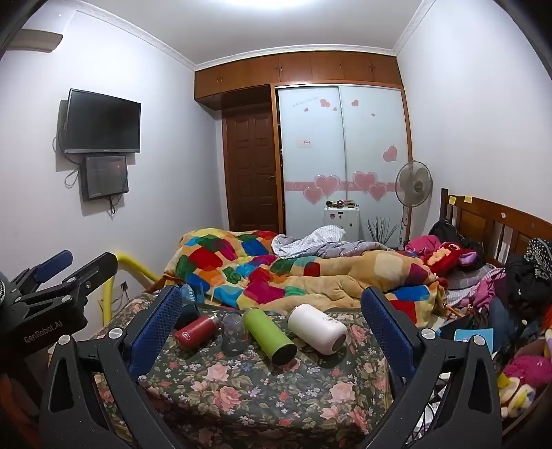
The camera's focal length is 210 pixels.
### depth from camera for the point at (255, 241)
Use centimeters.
around 133.4 cm

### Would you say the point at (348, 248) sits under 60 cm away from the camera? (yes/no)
no

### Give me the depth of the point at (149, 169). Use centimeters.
around 166.8 cm

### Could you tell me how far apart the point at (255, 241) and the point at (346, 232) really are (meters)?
around 1.065 m

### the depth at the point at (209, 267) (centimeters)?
around 99.7 cm

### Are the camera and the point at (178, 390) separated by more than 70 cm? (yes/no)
no

